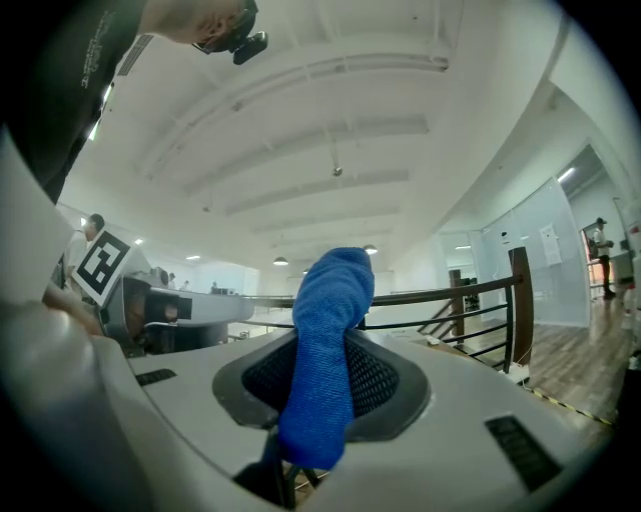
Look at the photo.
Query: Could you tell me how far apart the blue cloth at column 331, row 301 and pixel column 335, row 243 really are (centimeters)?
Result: Approx. 596 cm
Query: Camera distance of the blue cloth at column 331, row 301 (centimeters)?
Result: Approx. 11 cm
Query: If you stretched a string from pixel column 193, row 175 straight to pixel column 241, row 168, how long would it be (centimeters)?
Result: Approx. 126 cm
